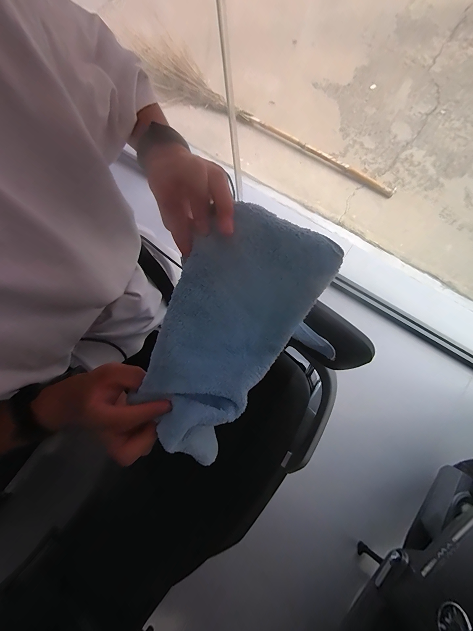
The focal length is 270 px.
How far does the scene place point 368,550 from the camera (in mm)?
1135

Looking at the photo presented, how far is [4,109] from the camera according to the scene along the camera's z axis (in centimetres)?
18.8

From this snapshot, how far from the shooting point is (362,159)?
1520 millimetres

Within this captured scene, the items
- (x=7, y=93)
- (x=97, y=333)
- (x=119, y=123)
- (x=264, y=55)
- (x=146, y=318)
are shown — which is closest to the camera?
(x=7, y=93)

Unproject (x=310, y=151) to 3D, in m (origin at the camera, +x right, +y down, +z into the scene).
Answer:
(0.435, -0.964, 1.566)

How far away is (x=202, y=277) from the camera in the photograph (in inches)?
8.57

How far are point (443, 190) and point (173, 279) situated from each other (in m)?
1.755

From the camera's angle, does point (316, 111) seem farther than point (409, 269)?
Yes

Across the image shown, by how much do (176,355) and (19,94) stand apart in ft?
0.723

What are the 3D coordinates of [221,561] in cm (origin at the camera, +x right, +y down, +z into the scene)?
(-7.8, 125.1, 135.9)

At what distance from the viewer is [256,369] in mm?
241

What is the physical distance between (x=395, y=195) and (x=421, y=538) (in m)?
1.629

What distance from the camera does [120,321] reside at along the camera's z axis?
46.1 cm

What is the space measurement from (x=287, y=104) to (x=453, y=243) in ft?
4.113

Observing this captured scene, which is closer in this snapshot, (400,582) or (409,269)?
(400,582)

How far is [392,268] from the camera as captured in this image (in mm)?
1415

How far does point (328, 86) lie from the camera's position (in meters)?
1.703

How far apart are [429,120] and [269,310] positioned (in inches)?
84.33

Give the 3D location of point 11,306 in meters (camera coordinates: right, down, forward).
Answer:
(-0.210, -0.008, 0.248)

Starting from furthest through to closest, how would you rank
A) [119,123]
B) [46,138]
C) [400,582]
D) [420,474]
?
[420,474], [400,582], [119,123], [46,138]

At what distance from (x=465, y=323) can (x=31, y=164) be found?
165.7 cm

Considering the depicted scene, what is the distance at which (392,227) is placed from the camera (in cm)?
154.8

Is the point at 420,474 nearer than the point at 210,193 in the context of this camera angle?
No
